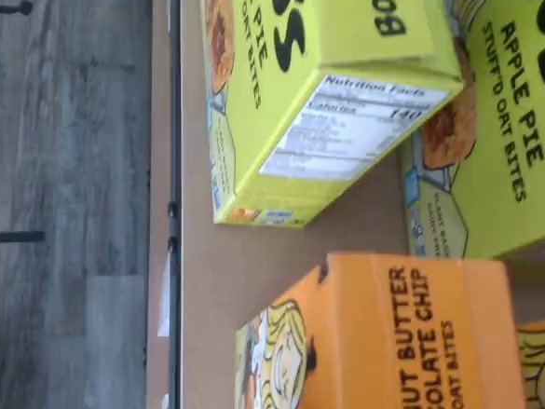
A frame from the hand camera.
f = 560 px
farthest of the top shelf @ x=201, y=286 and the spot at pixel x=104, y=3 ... the spot at pixel x=104, y=3
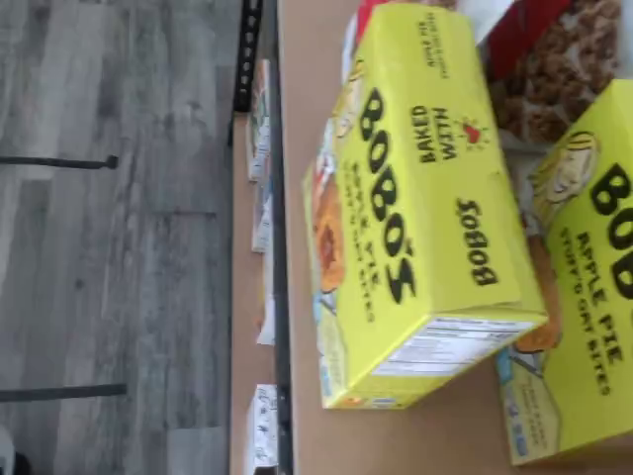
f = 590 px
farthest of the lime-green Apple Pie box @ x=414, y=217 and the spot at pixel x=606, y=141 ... the spot at pixel x=606, y=141
